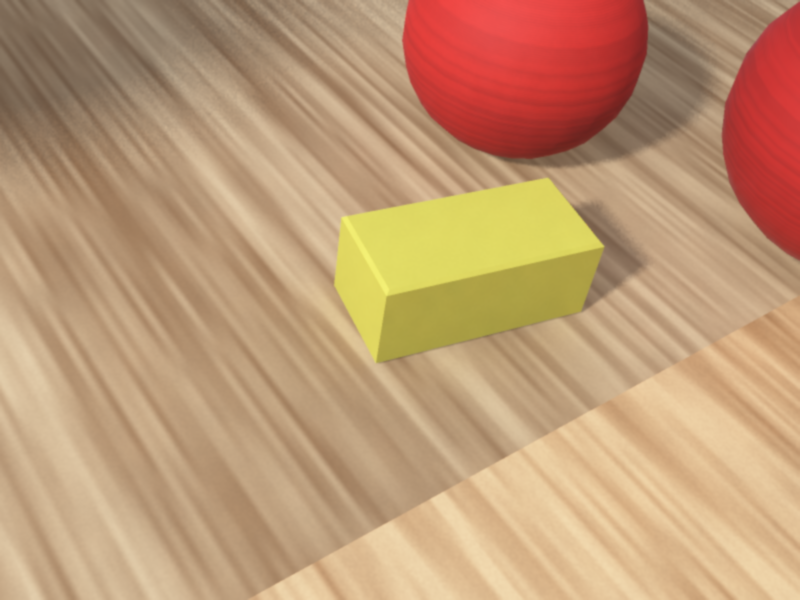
Find the distance between the block at 463,267 and pixel 523,248.
1.6 cm
How far away does pixel 456,241 sit from the point where this was shot?
21.9 cm
Which of the two, pixel 754,390 or pixel 514,504, is further from the camera?
pixel 754,390
So how far away from us is the block at 463,267 in this picture?
21.4 cm
Compared with pixel 751,276, is pixel 523,248 farther from the camera?
no
In this picture, how far from the camera is pixel 453,366?
22.4 cm
